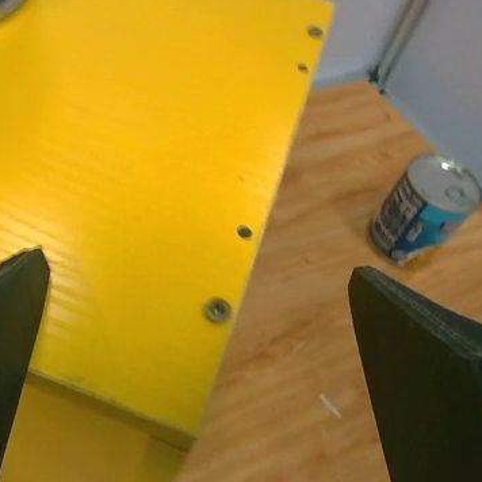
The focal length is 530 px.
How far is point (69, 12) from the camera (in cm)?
23.8
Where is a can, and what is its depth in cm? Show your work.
Position in the image: (436, 194)
Edge pixels: (381, 251), (461, 166)
Size in the image = sqrt((461 - 381)**2 + (251 - 166)**2) = 117 px
Real size ~ 12.8 cm
Distance from the camera = focal length * real size / size in the image = 530 * 12.8 / 117 = 58.0 cm
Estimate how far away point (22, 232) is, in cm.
16.0
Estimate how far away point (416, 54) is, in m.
0.84
